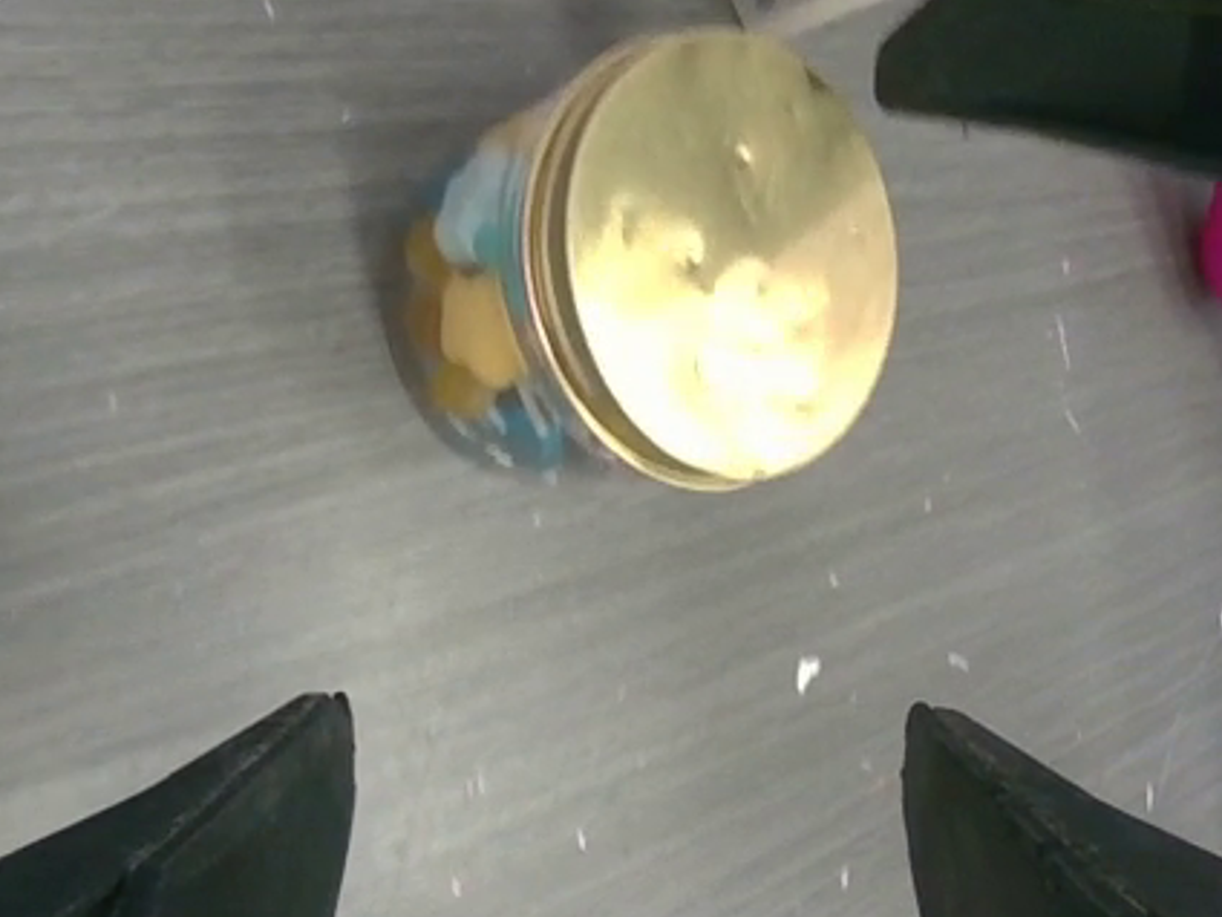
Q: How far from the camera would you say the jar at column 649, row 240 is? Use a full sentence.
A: The estimated depth of the jar at column 649, row 240 from the camera is 22.2 centimetres.
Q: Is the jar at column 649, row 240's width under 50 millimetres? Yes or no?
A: No.
